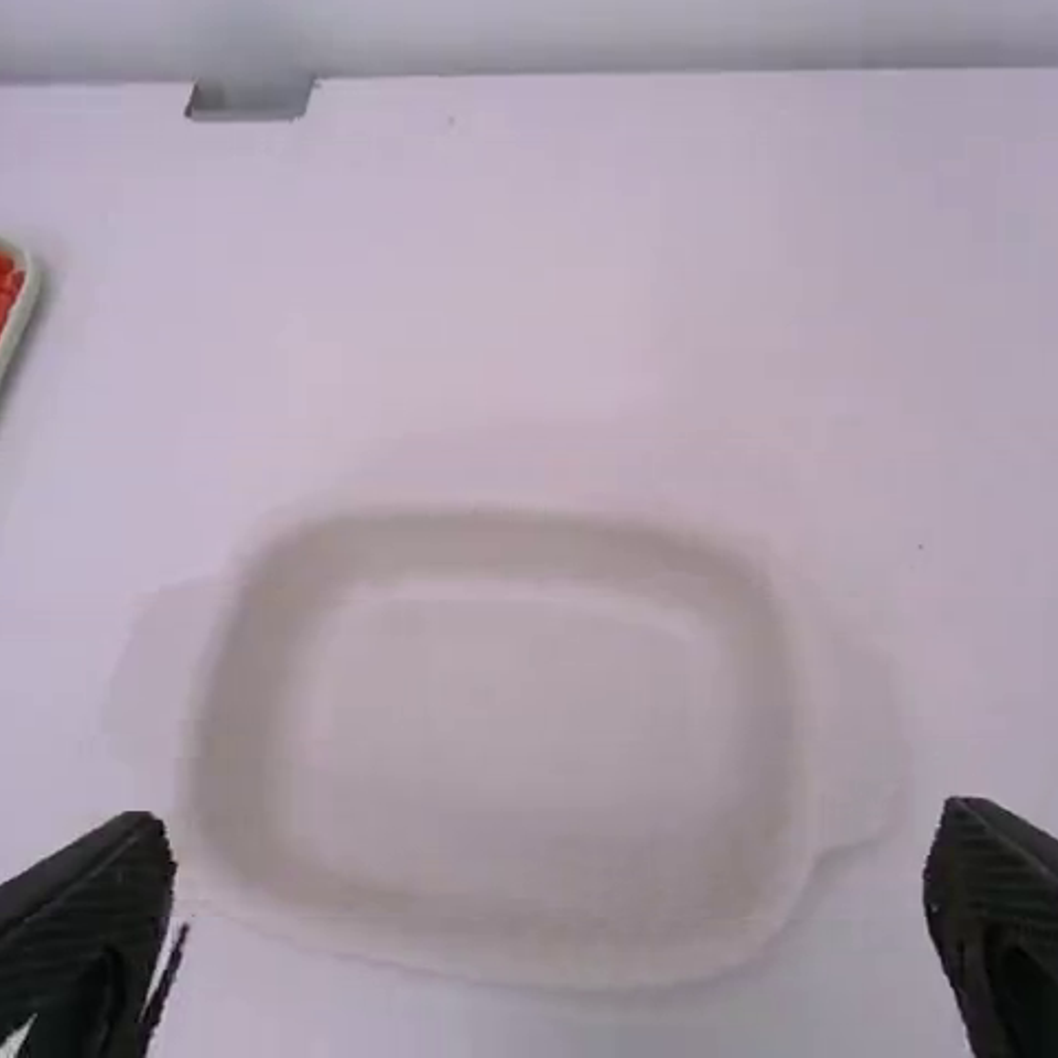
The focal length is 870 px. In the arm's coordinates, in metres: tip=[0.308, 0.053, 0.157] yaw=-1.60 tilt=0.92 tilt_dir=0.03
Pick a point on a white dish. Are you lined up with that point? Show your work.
White dish: at (503, 739)
Spot straight below the gripper: (600, 930)
Offset right in the image ~ -0.032 m
Offset up in the image ~ 0.060 m
Image right, in the arm's axes = (cos(yaw), sin(yaw)) = (cos(-1.60), sin(-1.60)) = (-0.029, -1.000)
Image up, in the arm's axes = (-sin(yaw), cos(yaw)) = (1.000, -0.029)
Move = offset right * image right + offset up * image up = -0.032 * (-0.029, -1.000) + 0.060 * (1.000, -0.029) = (0.061, 0.030) m
Target = tip + move = (0.308, 0.053) + (0.061, 0.030) = (0.369, 0.083) m
Distance to move = sqrt(0.061**2 + 0.030**2) = 0.068 m
Lined up (within 0.02 m)? 0.068 >= 0.02, so no
